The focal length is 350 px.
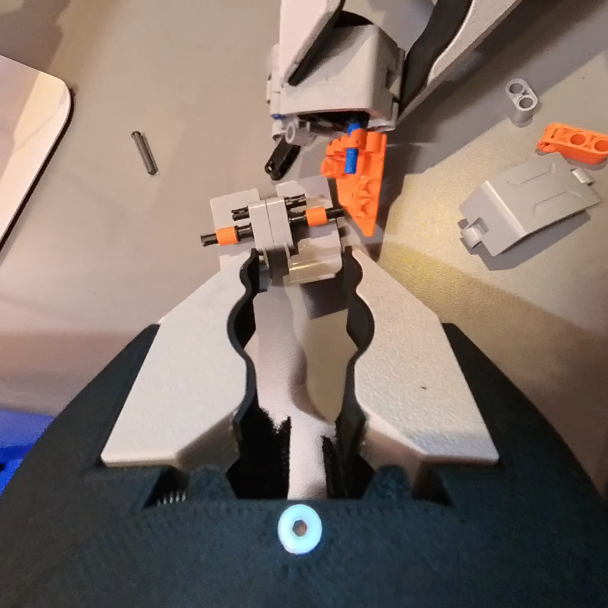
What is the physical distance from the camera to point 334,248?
0.495ft

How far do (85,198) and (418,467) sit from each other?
9.60 inches

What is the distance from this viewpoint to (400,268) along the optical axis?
0.150 meters

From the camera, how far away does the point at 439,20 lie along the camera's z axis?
0.363 feet

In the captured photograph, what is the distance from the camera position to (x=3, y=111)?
0.257m

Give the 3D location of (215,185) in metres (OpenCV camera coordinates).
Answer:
(-0.049, -0.066, 0.188)

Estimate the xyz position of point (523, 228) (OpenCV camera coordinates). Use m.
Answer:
(0.075, -0.027, 0.118)

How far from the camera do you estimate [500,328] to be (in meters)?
0.134

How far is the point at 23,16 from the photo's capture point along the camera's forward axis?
10.78 inches

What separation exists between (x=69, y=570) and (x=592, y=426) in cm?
14.9

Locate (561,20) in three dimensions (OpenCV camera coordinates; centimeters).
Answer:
(10.8, -12.0, 14.0)

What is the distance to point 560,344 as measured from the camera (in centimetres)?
12.7

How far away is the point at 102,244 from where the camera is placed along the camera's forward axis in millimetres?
210

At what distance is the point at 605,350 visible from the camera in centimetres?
12.3

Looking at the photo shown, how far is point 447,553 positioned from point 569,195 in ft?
0.411

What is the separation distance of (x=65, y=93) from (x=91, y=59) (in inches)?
1.19

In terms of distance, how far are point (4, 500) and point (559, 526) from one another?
0.285 feet
